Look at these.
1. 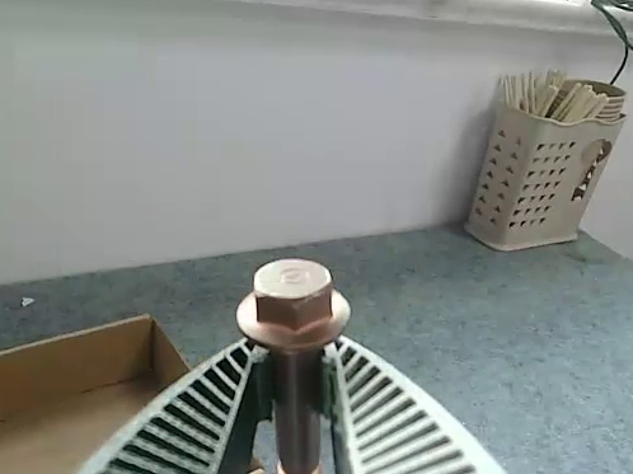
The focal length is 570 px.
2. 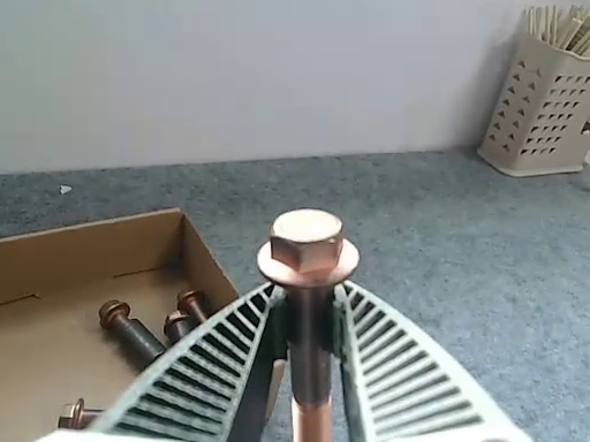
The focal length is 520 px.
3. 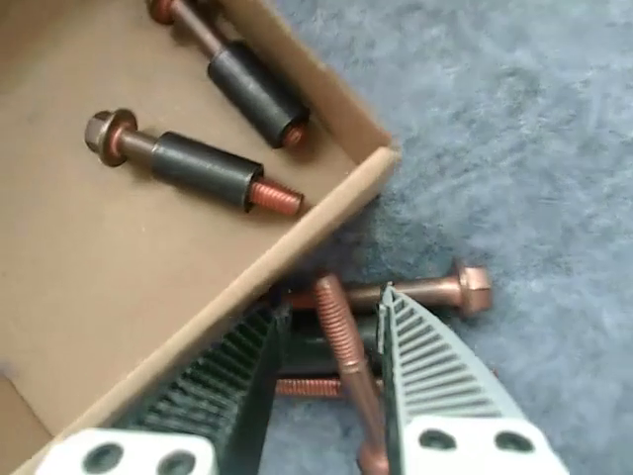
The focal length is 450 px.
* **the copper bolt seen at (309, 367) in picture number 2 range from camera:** 0.13 metres
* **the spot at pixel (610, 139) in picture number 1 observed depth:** 0.66 metres
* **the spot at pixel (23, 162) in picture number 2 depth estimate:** 0.46 metres
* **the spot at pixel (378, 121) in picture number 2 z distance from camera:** 0.60 metres
